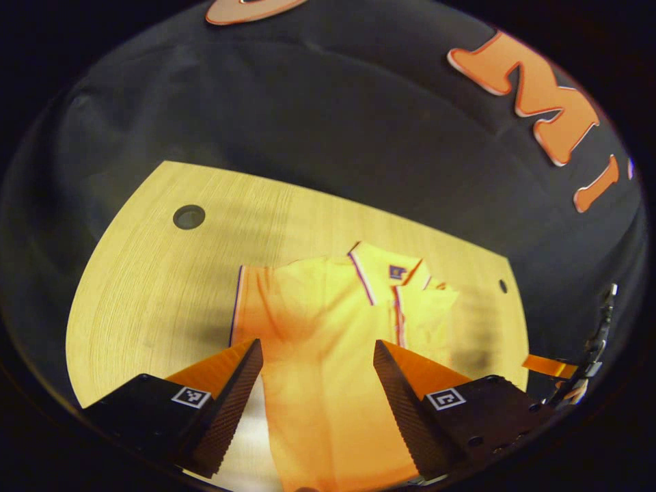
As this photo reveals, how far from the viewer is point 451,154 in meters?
0.329

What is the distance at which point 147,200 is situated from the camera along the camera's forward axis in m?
0.294

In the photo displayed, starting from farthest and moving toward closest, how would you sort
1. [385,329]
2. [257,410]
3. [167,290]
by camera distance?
[385,329]
[167,290]
[257,410]

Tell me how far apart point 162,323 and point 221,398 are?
0.715 ft

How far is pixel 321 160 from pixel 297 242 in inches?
6.95

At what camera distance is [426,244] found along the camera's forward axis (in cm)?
46.2

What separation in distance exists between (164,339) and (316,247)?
0.921 feet

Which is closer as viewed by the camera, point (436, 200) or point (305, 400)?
point (305, 400)

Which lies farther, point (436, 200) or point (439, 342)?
point (436, 200)

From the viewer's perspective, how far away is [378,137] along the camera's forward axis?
12.31 inches

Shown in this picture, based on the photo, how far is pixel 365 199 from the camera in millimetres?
450

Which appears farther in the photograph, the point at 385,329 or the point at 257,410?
the point at 385,329

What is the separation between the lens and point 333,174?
403 millimetres

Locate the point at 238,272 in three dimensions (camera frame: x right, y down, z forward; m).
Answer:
(-0.126, 0.043, 0.287)

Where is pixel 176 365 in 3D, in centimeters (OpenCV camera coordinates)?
(-18.3, 16.5, 17.9)

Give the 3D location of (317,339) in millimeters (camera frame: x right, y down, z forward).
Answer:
(-13, 142, 267)

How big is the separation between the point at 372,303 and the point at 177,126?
0.510 metres

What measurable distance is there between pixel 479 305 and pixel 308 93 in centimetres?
59.3

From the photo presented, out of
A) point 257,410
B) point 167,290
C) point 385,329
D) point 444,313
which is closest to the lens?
point 257,410

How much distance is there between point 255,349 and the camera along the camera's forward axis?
12.6cm

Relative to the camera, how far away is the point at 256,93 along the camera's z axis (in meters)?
0.248

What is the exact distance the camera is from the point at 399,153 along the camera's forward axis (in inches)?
13.41

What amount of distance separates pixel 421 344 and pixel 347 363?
130mm
